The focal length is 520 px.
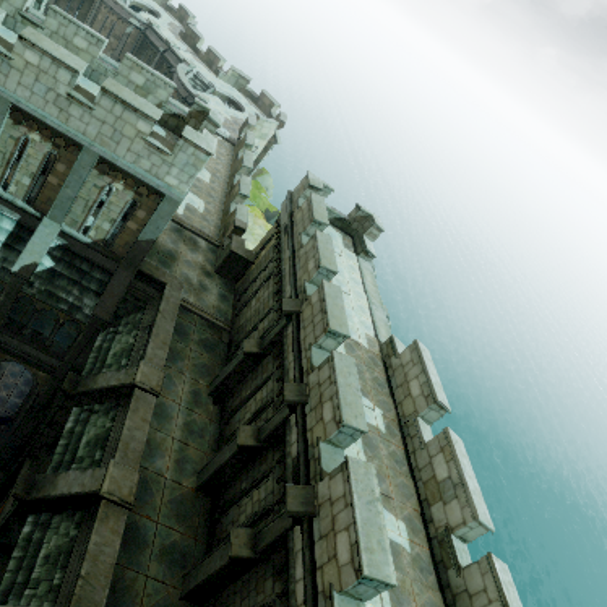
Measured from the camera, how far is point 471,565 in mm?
12236

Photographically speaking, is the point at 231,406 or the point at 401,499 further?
the point at 231,406

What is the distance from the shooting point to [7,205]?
17.2m

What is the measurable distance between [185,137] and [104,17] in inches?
1462

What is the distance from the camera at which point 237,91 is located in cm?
4508

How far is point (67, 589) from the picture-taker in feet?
39.0

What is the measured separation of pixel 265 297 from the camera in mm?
19894

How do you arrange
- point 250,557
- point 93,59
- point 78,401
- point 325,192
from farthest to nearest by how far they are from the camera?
point 325,192 > point 93,59 > point 78,401 > point 250,557

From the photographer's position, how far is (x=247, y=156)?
102ft

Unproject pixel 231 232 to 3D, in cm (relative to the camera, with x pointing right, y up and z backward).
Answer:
(-363, 352, -2458)

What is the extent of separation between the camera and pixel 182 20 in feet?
162

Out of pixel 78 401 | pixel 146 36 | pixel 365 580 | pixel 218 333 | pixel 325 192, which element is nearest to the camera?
pixel 365 580

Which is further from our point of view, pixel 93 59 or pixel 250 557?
pixel 93 59

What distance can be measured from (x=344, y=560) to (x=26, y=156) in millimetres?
15124

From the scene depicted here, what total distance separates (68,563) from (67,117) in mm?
12483

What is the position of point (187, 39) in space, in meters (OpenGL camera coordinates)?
(-11.15, 25.29, -45.47)

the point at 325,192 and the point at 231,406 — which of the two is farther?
the point at 325,192

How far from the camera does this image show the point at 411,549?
1274 centimetres

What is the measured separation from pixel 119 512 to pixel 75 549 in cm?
125

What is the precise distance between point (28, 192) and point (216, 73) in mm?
32202

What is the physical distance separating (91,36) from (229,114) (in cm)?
2338

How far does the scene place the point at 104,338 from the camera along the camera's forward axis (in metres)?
18.6

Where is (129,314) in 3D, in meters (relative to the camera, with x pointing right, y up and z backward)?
(-6.84, -0.33, -19.48)
